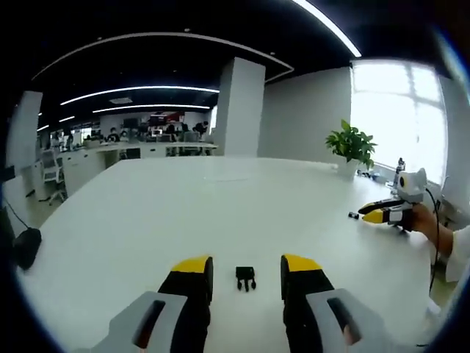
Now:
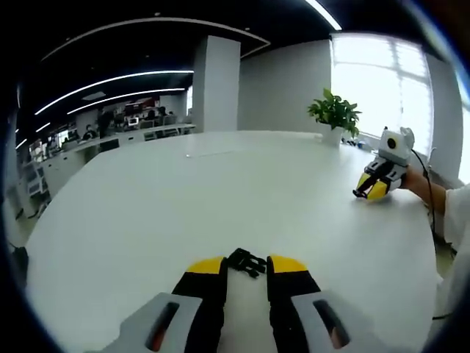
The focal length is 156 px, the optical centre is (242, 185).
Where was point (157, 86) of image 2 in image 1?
[183, 101]
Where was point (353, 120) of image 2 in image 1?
[369, 152]
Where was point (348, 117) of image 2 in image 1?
[364, 149]
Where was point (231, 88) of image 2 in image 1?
[254, 112]
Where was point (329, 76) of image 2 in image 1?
[349, 104]
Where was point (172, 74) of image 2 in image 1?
[198, 92]
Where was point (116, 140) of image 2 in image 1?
[138, 149]
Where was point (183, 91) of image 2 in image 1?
[208, 110]
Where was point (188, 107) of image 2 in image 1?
[211, 126]
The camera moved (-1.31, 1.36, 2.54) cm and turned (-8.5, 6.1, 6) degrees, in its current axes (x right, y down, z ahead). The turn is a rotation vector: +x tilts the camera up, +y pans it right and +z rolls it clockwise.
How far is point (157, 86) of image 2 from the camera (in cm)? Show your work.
Match in image 1: (183, 101)
Lens distortion: too large to triangulate
Depth by eye ≈ 395.9 cm
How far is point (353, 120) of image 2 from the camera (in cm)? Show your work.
Match in image 1: (369, 152)
Lens distortion: too large to triangulate
Depth by eye ≈ 73.6 cm
